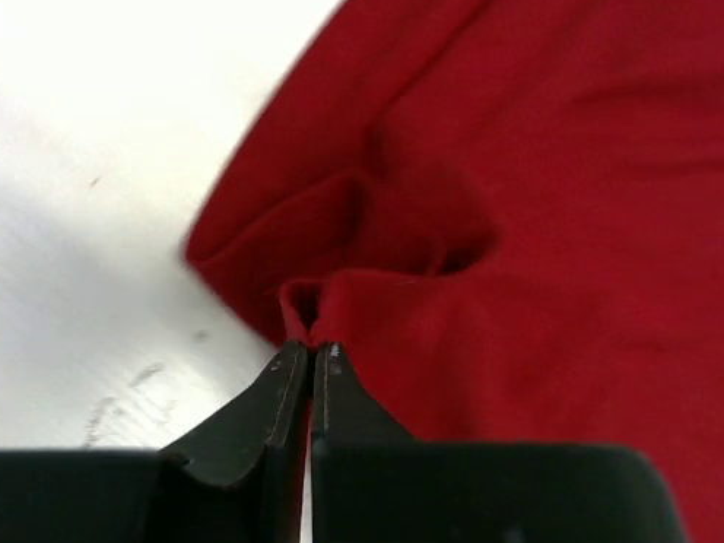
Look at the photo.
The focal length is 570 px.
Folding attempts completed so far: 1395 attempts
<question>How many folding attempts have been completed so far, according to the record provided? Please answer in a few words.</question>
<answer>1395 attempts</answer>
<question>depth check: the surface at (126, 70) beyond the surface at (231, 356)? (yes/no)</question>
<answer>No</answer>
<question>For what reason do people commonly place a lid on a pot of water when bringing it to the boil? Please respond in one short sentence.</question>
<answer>A lid retains heat, so the water boils sooner.</answer>
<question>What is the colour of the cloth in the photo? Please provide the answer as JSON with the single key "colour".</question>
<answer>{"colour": "red"}</answer>
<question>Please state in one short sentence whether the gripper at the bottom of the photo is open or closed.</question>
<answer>The gripper appears to be closed, with its fingertips nearly together.</answer>
<question>Between the surface at (679, 56) and the surface at (69, 273), what's closest to the camera? Answer in a sentence.</question>
<answer>In the comparison between the surface at (679, 56) and the surface at (69, 273), the closer to the camera is the surface at (69, 273).</answer>
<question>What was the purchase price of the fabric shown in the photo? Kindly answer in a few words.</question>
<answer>The photo cannot show that.</answer>
<question>Seen from the camera, which is farther off, the red cloth at (308, 316) or the surface at (622, 97)? Answer in a sentence.</question>
<answer>Given the red cloth at (308, 316) and the surface at (622, 97), the farther one from the lens is the surface at (622, 97).</answer>
